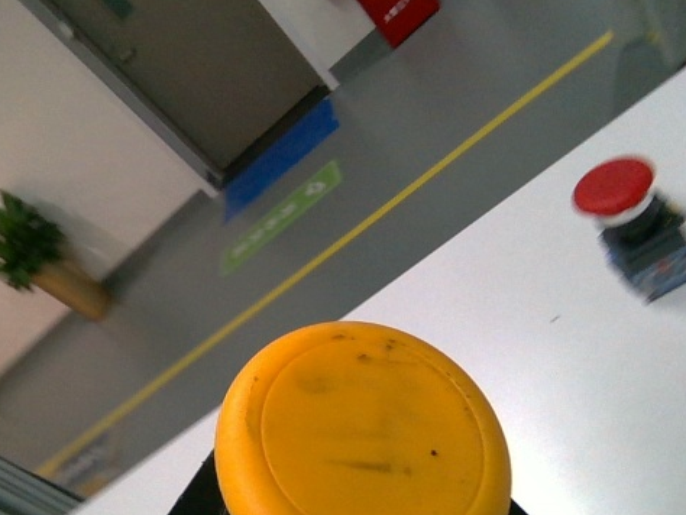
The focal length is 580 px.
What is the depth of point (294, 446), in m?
0.067
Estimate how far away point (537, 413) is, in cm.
32.0
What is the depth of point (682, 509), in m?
0.243
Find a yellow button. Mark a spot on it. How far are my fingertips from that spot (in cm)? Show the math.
Where the fingertips would meet: pixel (317, 447), depth ≈ 10.0 cm
Yellow button: pixel (362, 456), depth ≈ 6.7 cm
Ahead = object depth − fingertip depth = 6.7 − 10.0 = -3.3 cm
Right of the fingertips ≈ 0.3 cm
Down from the fingertips ≈ -0.6 cm
Straight-line distance = √(ahead² + right² + down²) = √((-3.3)² + 0.3² + (-0.6)²) = 3.4 cm
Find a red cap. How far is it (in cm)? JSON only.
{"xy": [615, 187], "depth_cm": 28.0}
